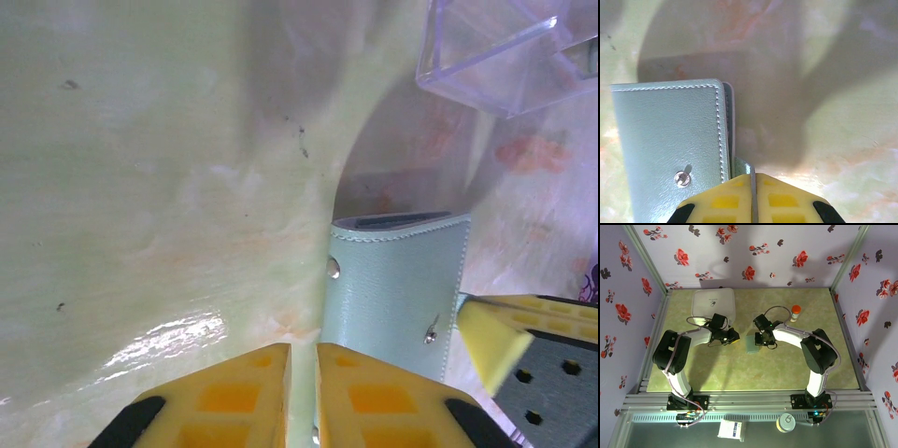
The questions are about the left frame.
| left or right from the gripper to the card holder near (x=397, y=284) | right |
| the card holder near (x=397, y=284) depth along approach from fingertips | 3.8 centimeters |
